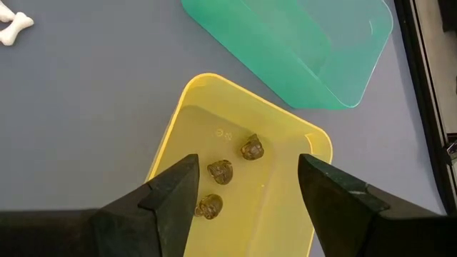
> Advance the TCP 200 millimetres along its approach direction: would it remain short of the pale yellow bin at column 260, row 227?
Nope.
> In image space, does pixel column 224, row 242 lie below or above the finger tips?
Below.
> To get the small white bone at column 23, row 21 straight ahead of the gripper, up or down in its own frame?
Up.
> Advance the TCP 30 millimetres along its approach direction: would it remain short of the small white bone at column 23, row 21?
Yep.
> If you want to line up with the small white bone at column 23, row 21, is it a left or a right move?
Left.
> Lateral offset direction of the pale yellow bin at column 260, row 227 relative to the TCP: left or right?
Right.
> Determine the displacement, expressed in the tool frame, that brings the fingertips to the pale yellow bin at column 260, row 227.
Right by 20 millimetres / down by 104 millimetres / forward by 73 millimetres.
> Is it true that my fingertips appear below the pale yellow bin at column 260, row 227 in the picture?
Nope.
